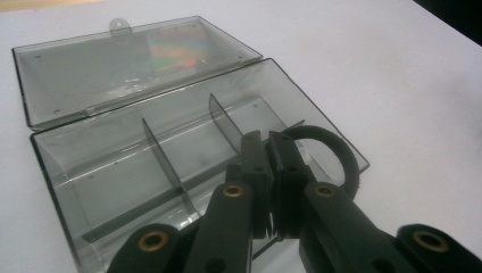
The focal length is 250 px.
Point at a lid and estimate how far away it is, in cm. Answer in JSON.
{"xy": [89, 74], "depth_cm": 21.5}
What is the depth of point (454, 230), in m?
0.22
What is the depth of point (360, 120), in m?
0.27
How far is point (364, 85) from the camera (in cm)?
30.6
